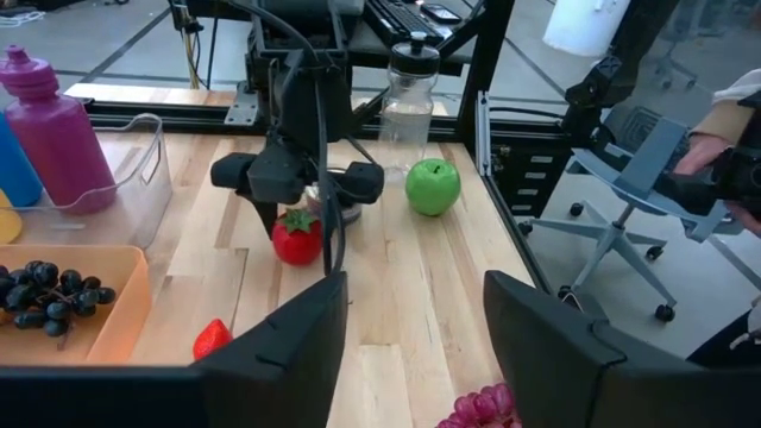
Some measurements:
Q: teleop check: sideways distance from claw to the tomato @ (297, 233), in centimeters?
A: left: 11.1 centimeters
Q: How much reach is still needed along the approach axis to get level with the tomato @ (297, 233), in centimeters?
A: 31.5 centimeters
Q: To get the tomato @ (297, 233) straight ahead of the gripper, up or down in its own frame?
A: down
